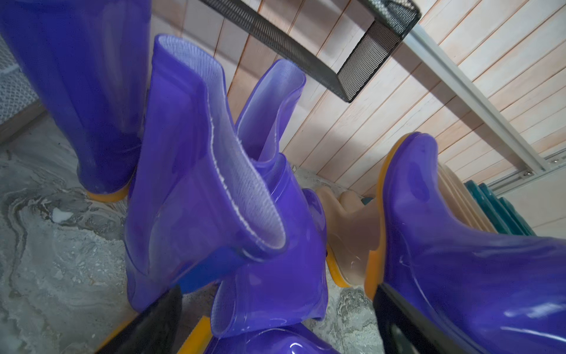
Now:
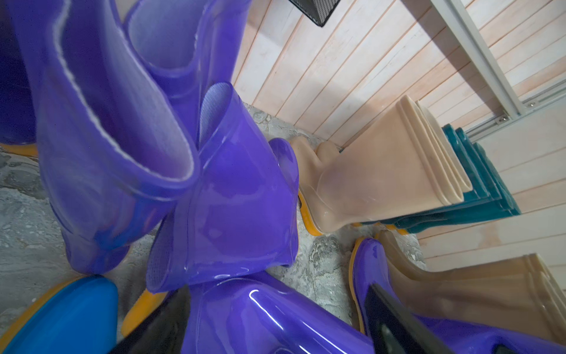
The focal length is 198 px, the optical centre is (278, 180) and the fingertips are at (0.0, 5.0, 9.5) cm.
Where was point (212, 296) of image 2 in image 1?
[254, 345]
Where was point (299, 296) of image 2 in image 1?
[335, 352]
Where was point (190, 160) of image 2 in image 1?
[282, 231]
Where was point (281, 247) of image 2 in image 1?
[314, 299]
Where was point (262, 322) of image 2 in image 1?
out of view
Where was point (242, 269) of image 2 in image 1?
[281, 320]
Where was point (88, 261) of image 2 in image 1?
[150, 302]
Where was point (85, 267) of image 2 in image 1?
[145, 307]
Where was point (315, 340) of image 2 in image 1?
out of view
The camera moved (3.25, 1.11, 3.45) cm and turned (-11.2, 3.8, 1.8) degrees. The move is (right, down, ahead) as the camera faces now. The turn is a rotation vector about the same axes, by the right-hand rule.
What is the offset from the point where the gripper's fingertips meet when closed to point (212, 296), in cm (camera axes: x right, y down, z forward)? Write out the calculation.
In image 1: (254, 345)
Lens distortion: small
Without the rotation = (254, 345) rotated by (11.2, -3.8, -1.8) degrees = (248, 290)
Shift in x = 248 - 212 = 36 px
Pixels from centre = 248 - 278 = -30 px
Depth = (focal length * move right - pixels from centre * move ahead) / shift = (198 * 3.25 - (-30) * 3.45) / 36 = (643.5 - (-103.5)) / 36 = 747 / 36 = 20.8 cm
Right of the camera ≈ -6.9 cm
Down from the camera ≈ 11.3 cm
Offset = (right, down, depth) - fingertips = (-6.9, 11.3, 20.8) - (0.0, 5.0, 9.5) = (-6.9, 6.3, 11.3) cm
Between the fingers? no
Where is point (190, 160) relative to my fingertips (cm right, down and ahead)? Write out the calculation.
In image 1: (282, 231)
Lens distortion: small
Without the rotation = (282, 231) rotated by (11.2, -3.8, -1.8) degrees = (270, 191)
Shift in x = 270 - 190 = 80 px
Pixels from centre = 270 - 278 = -8 px
Depth = (focal length * move right - pixels from centre * move ahead) / shift = (198 * 3.25 - (-8) * 3.45) / 80 = (643.5 - (-27.6)) / 80 = 671.1 / 80 = 8.4 cm
Right of the camera = (x - centre x) * depth / focal length = (190 - 278) * 8.4 / 198 = -3.7 cm
Down from the camera = (y - centre y) * depth / focal length = (160 - 180) * 8.4 / 198 = -0.8 cm
Offset = (right, down, depth) - fingertips = (-3.7, -0.8, 8.4) - (0.0, 5.0, 9.5) = (-3.7, -5.8, -1.1) cm
Between the fingers? no
